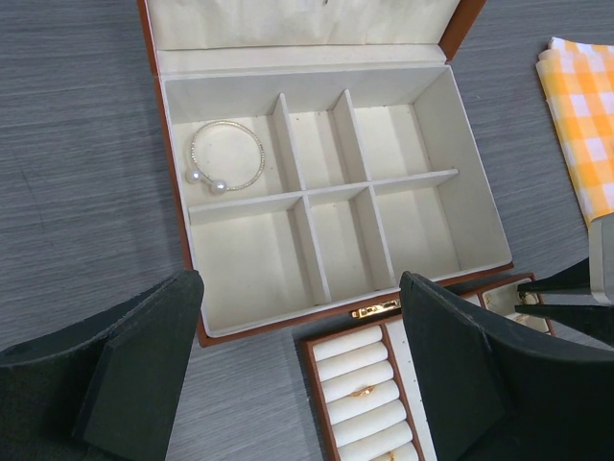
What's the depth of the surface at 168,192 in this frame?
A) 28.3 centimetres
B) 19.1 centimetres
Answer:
A) 28.3 centimetres
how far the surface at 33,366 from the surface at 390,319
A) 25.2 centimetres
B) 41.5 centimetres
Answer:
A) 25.2 centimetres
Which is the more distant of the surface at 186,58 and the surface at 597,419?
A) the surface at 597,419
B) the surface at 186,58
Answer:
B) the surface at 186,58
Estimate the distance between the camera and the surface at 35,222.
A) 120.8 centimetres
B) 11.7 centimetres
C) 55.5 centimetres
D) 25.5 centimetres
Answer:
D) 25.5 centimetres
